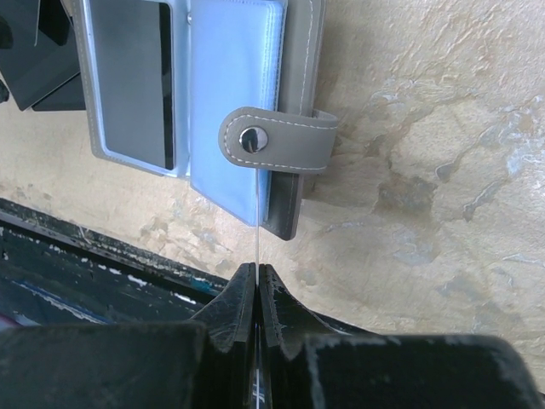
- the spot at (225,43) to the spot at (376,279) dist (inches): 5.5
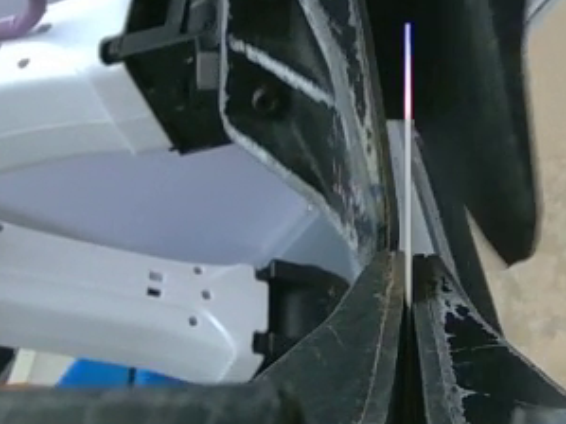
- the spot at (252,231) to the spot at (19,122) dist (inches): 20.5
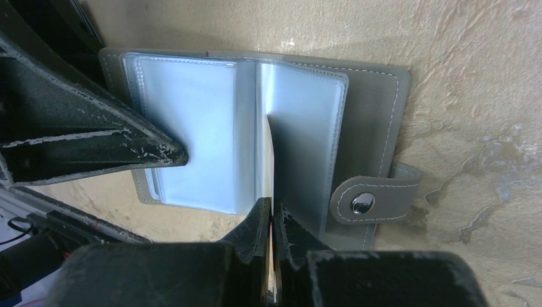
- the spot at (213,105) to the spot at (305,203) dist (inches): 2.8
